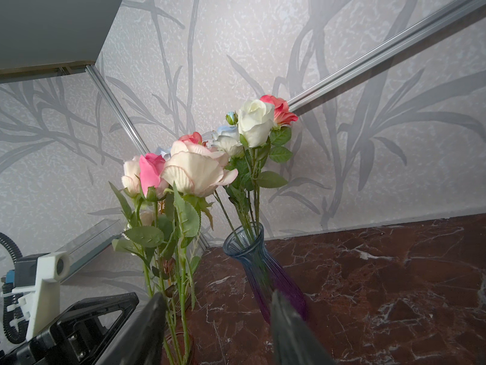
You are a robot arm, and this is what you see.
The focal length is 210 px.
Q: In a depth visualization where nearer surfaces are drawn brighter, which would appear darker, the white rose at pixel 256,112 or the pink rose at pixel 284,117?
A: The pink rose
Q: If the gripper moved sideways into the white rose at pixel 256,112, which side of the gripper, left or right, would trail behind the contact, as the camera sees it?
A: Left
